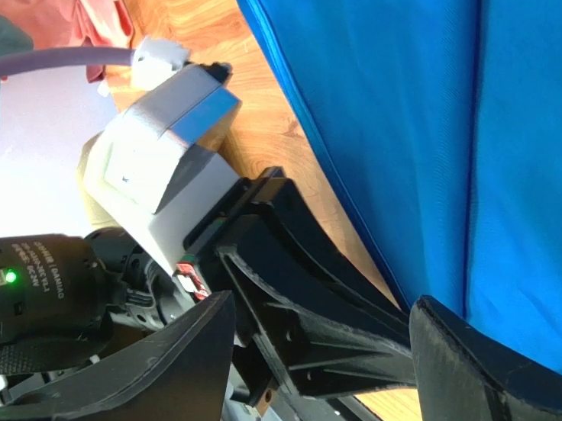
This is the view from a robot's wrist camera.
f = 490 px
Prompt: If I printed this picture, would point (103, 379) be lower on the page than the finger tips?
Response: Yep.

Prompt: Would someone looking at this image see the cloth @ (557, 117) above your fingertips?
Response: Yep.

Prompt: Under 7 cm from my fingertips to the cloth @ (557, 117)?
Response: Nope.

